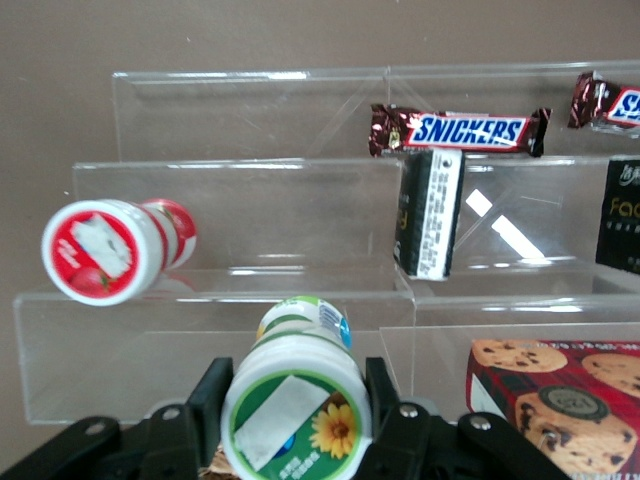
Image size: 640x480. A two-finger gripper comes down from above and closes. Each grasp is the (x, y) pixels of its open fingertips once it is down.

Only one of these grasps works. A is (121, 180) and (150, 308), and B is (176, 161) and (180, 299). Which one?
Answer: A

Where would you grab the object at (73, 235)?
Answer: [[106, 181], [145, 311]]

